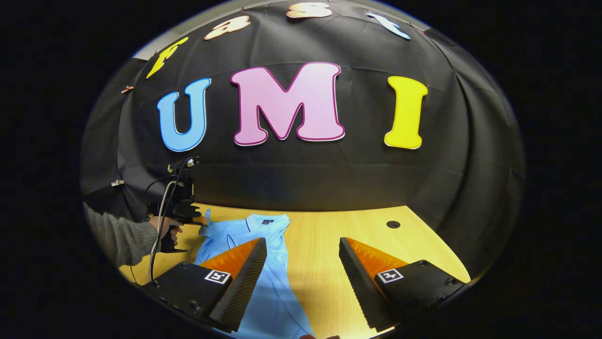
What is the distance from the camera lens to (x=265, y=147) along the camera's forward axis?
19.63 inches

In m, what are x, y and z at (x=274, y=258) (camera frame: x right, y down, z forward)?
(-0.072, 0.255, 0.337)

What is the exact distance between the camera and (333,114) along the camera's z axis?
44.2 cm

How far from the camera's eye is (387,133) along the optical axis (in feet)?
1.47

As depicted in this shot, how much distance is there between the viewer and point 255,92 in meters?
0.42

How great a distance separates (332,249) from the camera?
0.38m

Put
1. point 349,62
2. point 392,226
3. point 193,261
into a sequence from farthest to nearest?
point 392,226 → point 349,62 → point 193,261

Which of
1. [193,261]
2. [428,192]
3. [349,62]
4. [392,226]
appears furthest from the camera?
[428,192]

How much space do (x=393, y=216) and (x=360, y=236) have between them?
7.70 inches

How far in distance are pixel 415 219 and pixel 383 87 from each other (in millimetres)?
567

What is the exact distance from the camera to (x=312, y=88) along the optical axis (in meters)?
0.41

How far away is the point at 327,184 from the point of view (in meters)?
0.55

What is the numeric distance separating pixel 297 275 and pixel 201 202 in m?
0.63

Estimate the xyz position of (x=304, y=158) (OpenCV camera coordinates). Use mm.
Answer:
(8, -56, 511)

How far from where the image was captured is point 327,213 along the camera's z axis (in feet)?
1.97

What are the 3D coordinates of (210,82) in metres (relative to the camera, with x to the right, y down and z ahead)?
(-0.349, -0.394, 0.395)

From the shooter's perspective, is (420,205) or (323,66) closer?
(323,66)

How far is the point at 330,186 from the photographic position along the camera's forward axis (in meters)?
0.55

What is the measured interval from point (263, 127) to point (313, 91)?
0.703 ft

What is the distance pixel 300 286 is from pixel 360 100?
24.28 inches

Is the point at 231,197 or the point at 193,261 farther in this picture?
the point at 231,197

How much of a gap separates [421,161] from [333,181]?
0.39 m

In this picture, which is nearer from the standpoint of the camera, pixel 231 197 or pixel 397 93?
pixel 397 93
